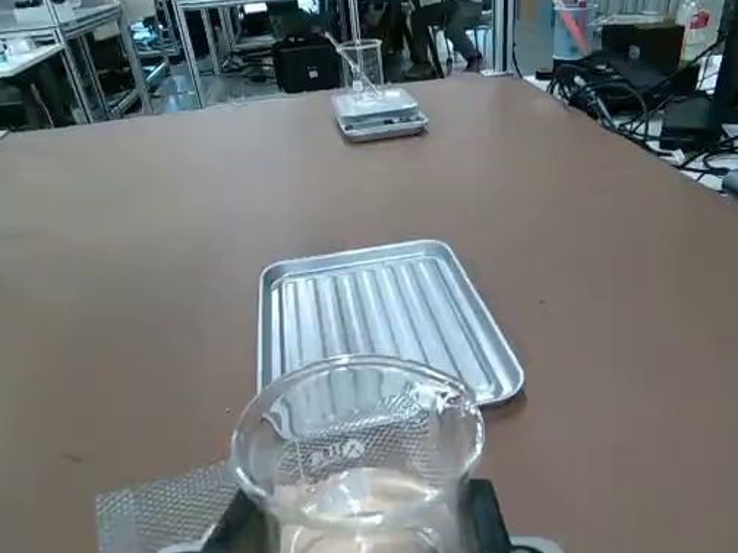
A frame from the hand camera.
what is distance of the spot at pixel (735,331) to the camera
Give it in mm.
449 mm

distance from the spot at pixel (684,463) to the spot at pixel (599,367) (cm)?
10.0 cm

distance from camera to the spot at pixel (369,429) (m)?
0.168 m

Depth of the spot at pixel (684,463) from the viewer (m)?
0.344 m

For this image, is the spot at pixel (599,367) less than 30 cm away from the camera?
nope

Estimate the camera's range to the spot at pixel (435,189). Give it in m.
0.763 m

